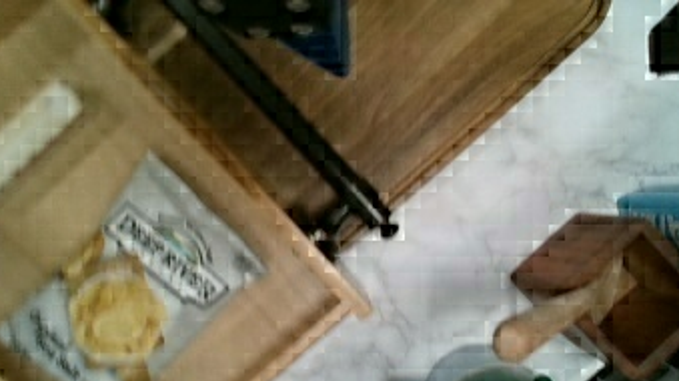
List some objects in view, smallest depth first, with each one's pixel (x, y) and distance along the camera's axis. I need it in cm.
wooden pestle: [517, 337]; 27.3 cm
wooden cutting board: [427, 79]; 51.8 cm

